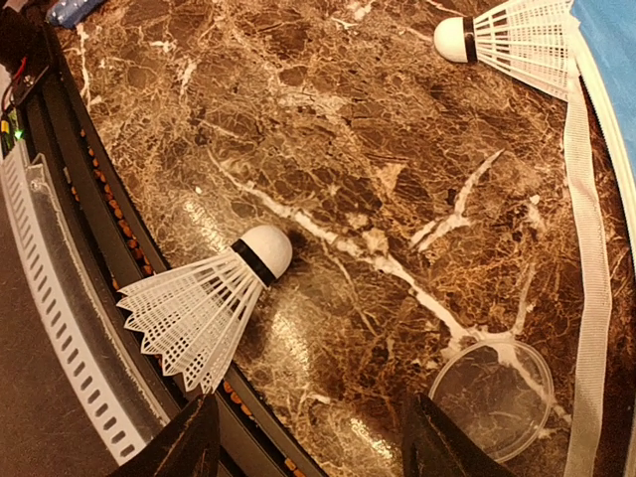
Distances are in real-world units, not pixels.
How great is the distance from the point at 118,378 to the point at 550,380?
24.8cm

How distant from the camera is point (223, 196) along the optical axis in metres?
0.185

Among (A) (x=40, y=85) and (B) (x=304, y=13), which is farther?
(A) (x=40, y=85)

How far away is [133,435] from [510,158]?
275mm

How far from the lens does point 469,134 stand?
161 mm

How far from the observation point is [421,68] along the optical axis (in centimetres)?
17.2

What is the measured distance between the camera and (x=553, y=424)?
0.128 metres

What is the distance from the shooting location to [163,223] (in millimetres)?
191

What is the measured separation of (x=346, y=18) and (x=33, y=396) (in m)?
0.372

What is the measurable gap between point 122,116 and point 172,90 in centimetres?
4.5

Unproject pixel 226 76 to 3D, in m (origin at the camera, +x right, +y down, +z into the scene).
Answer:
(-0.054, -0.105, 0.199)

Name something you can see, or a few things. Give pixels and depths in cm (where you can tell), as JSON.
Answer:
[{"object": "grey slotted rail", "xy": [60, 318], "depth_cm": 19.9}, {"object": "clear round lid", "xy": [492, 397]}]

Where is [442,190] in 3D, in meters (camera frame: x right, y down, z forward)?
(0.067, -0.024, 0.160)

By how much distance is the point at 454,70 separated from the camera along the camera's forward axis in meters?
0.167

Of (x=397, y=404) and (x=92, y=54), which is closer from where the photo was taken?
(x=397, y=404)

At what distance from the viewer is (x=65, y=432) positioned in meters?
0.185

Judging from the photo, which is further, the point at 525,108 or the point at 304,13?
the point at 304,13

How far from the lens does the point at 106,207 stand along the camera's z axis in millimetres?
205
